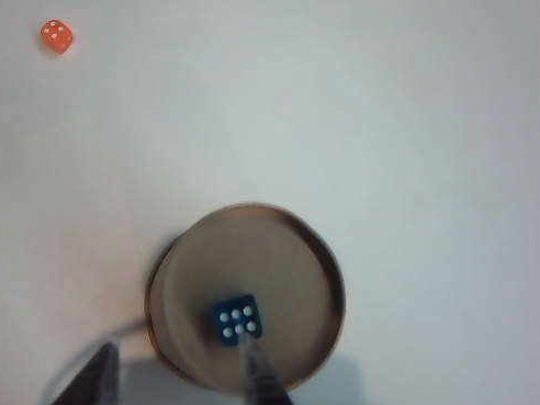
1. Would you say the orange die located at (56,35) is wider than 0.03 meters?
No
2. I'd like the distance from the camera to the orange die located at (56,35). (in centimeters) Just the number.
24.9
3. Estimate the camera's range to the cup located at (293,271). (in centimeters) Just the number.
14.4
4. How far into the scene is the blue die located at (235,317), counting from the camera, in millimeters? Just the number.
133
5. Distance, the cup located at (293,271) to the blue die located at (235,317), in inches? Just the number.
0.9
